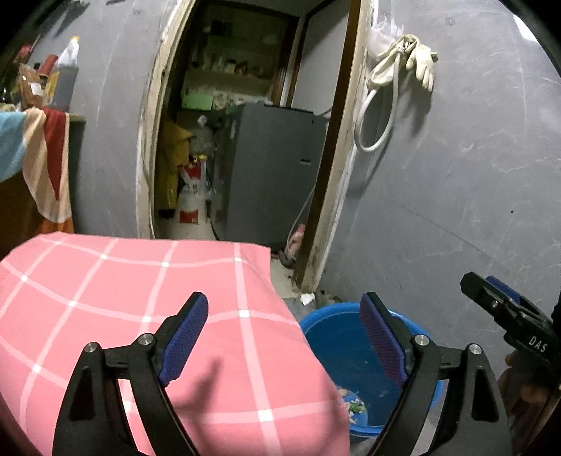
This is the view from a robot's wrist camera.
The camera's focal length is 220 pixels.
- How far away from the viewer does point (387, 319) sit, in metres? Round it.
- About 0.08 m from the camera.
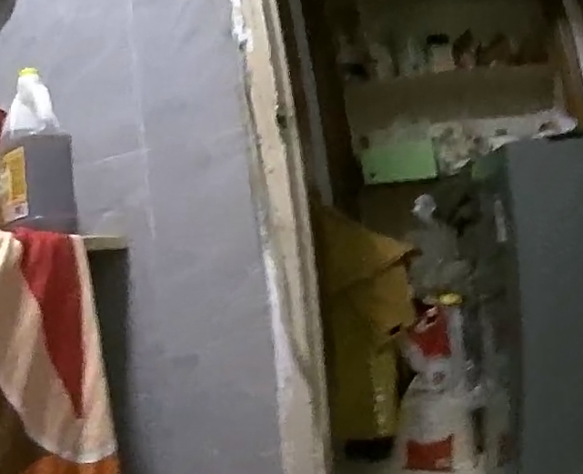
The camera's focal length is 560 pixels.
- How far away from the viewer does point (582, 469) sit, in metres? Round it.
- About 0.95 m from the camera.
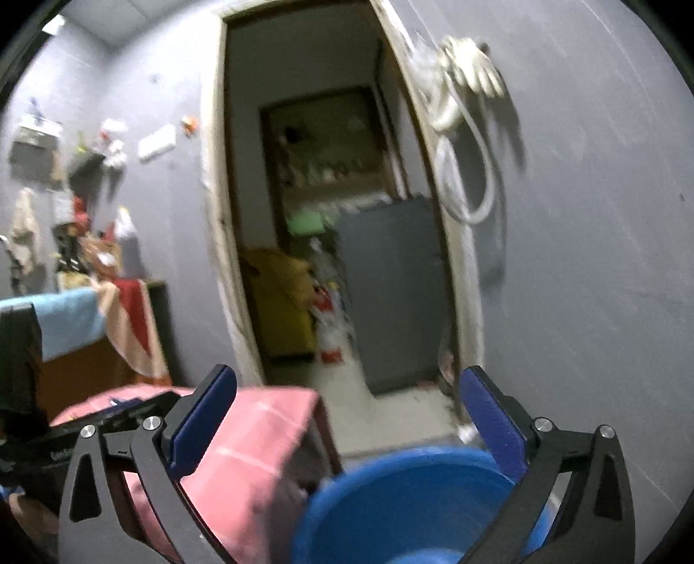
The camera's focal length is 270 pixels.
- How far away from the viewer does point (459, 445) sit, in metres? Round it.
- About 0.74 m from the camera.
